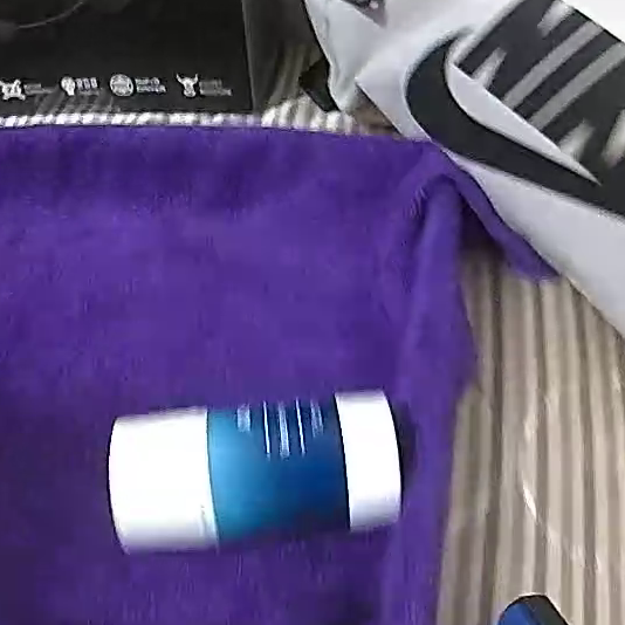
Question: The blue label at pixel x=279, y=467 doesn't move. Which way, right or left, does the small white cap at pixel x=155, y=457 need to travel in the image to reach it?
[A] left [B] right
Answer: B

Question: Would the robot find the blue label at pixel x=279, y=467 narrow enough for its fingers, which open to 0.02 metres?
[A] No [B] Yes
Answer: A

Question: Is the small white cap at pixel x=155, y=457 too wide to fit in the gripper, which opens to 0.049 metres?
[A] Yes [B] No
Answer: B

